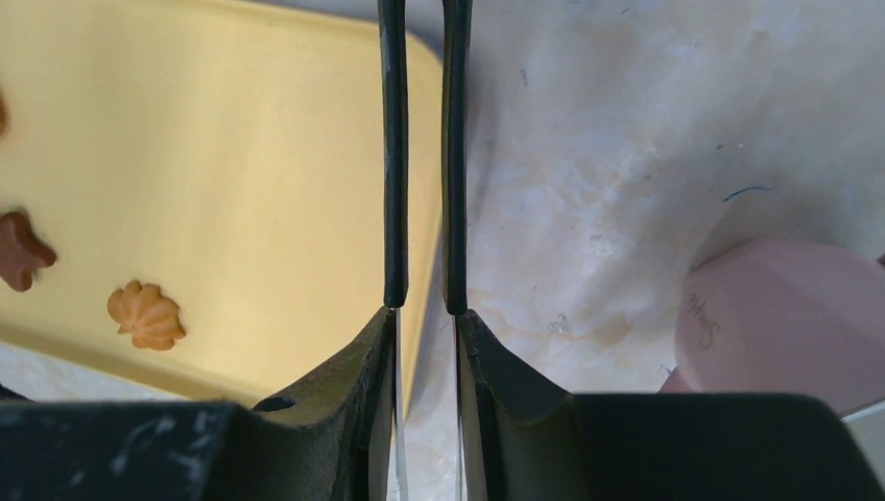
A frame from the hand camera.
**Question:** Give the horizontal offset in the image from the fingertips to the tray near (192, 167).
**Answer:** About 0.122 meters to the left.

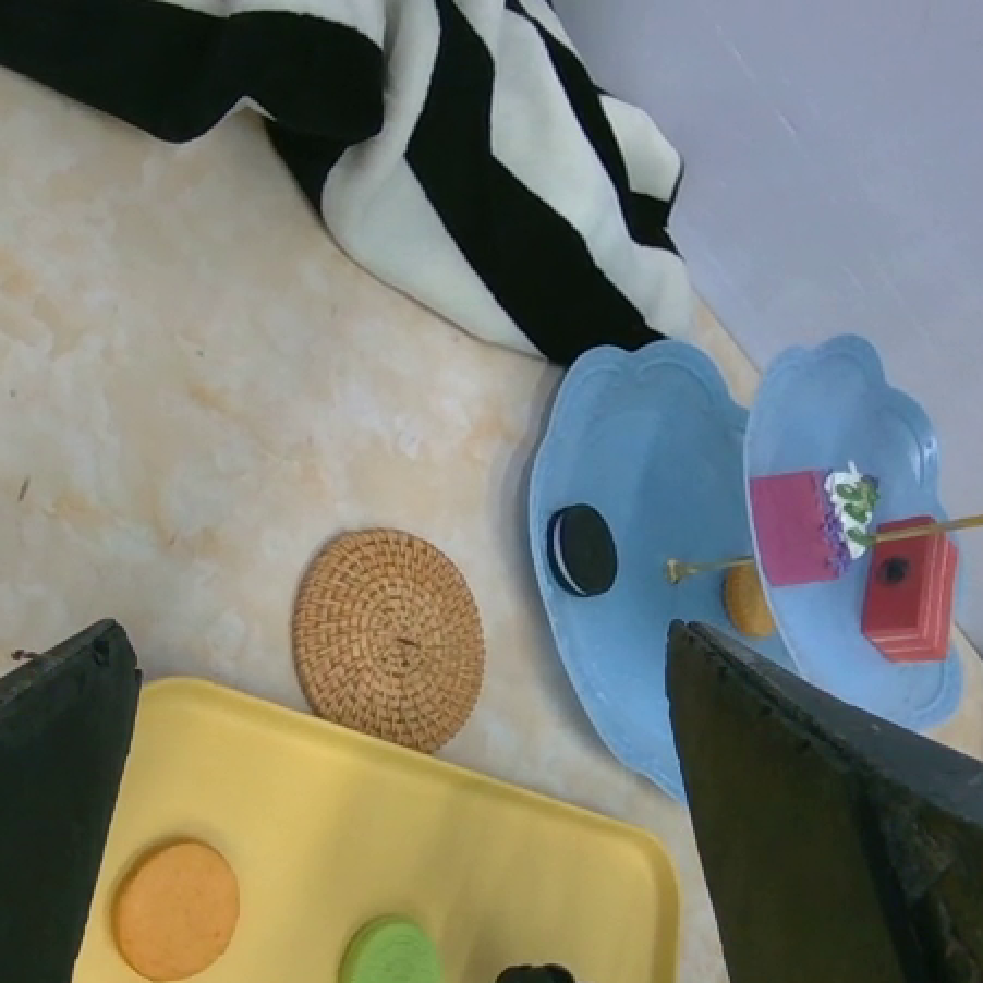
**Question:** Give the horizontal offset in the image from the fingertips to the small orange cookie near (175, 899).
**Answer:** About 0.072 meters to the left.

